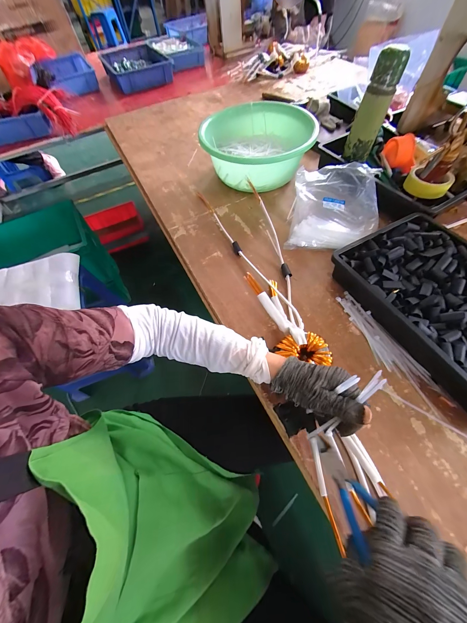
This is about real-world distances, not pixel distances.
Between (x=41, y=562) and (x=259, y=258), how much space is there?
1.745 feet

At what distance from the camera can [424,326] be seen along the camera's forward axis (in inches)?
14.88

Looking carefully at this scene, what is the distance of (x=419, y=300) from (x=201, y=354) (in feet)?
1.315

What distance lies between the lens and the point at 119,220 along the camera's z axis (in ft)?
5.342

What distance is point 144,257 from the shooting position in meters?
1.649

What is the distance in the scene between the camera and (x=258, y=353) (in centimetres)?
32.0

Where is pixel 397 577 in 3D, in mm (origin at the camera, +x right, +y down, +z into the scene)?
(119, 194, 167)

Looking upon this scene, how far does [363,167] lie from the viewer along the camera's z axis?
55.4cm

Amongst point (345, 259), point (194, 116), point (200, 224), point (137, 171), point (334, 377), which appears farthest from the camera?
point (194, 116)

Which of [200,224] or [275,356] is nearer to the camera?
[275,356]

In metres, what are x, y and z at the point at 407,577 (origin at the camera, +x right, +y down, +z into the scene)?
(0.125, 0.192, 0.165)

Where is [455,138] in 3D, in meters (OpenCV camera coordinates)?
(0.461, -0.359, 0.475)

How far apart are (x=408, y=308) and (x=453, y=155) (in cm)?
39.5

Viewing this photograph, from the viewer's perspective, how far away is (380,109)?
53.7 centimetres

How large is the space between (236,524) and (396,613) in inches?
14.64

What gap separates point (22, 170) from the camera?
1.953m

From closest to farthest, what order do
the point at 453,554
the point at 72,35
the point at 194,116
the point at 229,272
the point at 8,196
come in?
1. the point at 453,554
2. the point at 229,272
3. the point at 194,116
4. the point at 72,35
5. the point at 8,196

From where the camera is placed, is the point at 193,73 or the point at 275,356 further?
the point at 193,73

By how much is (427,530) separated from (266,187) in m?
0.698

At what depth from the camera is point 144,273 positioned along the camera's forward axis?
168.8 cm

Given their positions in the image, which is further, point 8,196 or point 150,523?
point 8,196

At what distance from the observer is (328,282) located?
50.0cm

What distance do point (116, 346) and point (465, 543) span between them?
496 mm
